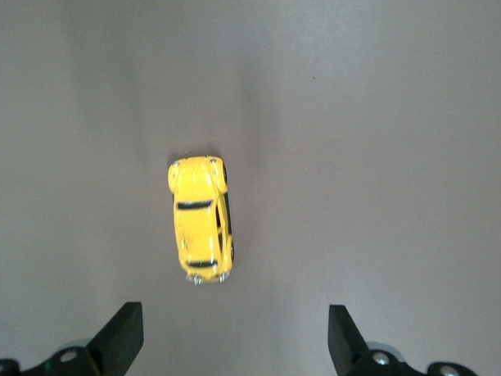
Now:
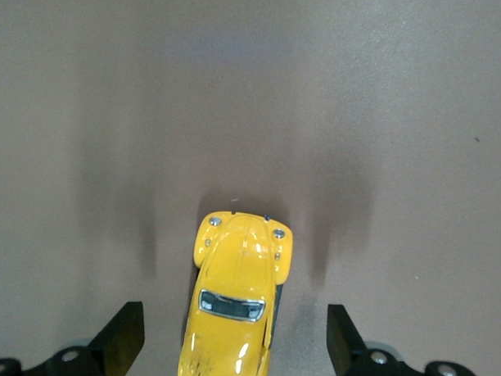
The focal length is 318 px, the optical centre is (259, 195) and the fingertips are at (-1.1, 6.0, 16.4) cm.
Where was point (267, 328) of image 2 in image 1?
[220, 214]
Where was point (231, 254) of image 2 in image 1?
[188, 178]
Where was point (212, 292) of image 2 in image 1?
[182, 201]
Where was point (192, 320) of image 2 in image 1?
[176, 219]
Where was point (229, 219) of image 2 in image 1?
[184, 161]
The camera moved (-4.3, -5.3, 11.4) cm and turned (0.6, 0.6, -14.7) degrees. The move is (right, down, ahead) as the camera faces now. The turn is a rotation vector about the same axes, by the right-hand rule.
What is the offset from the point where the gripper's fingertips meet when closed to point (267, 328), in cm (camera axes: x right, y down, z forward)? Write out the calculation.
Same point in image 1: (220, 214)
Lens distortion: small
Without the rotation = (220, 214) rotated by (-0.6, -0.6, 14.7) degrees = (213, 206)
Disparity in y = 206 - 328 = -122 px
Pixels from centre = 206 - 195 = 11 px
Depth = (focal length * move down - pixels from centre * move ahead) / disparity = (318 * (-5.3) - 11 * 11.4) / (-122) = (-1685.4 - 125.4) / (-122) = -1810.8 / (-122) = 14.8 cm
Right of the camera = (x - centre x) * depth / focal length = (267 - 259) * 14.8 / 318 = 0.4 cm
Down from the camera = (y - centre y) * depth / focal length = (328 - 195) * 14.8 / 318 = 6.2 cm
From the fingertips = (right, down, depth) - fingertips = (0.4, 6.2, 14.8) - (-1.1, 6.0, 16.4) = (1.5, 0.2, -1.6) cm
Would the fingertips close on that exact spot? yes
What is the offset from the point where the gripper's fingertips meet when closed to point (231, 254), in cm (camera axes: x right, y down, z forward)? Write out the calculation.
Same point in image 1: (188, 178)
Lens distortion: small
Without the rotation = (188, 178) rotated by (-0.6, -0.6, 14.7) degrees = (191, 163)
Disparity in y = 163 - 254 = -91 px
Pixels from centre = 163 - 195 = -32 px
Depth = (focal length * move down - pixels from centre * move ahead) / disparity = (318 * (-5.3) - (-32) * 11.4) / (-91) = (-1685.4 - (-364.8)) / (-91) = -1320.6 / (-91) = 14.5 cm
Right of the camera = (x - centre x) * depth / focal length = (231 - 259) * 14.5 / 318 = -1.3 cm
Down from the camera = (y - centre y) * depth / focal length = (254 - 195) * 14.5 / 318 = 2.7 cm
From the fingertips = (right, down, depth) - fingertips = (-1.3, 2.7, 14.5) - (-1.1, 6.0, 16.4) = (-0.2, -3.3, -1.9) cm
Would the fingertips close on that exact spot? no
